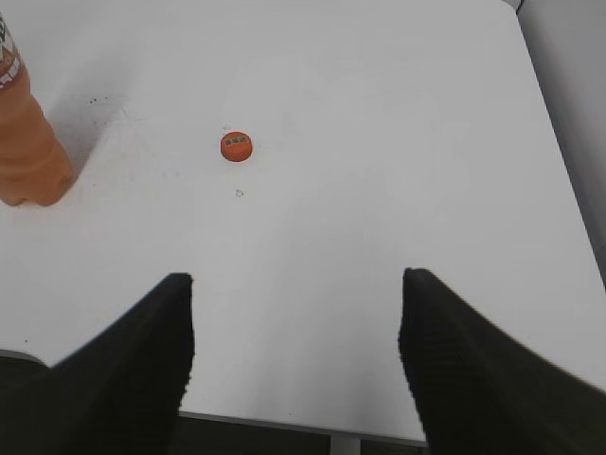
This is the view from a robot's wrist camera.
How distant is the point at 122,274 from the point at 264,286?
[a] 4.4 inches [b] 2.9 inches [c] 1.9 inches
a
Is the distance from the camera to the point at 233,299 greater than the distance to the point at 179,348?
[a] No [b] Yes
b
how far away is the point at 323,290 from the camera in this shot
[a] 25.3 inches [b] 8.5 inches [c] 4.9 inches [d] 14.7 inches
d
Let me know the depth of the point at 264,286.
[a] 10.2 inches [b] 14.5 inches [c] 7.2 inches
b
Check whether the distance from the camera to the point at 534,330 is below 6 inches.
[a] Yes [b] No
b
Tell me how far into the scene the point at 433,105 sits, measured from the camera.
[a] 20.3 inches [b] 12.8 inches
a
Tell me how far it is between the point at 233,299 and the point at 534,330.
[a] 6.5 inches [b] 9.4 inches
b
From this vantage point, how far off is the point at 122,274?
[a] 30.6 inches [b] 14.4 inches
b
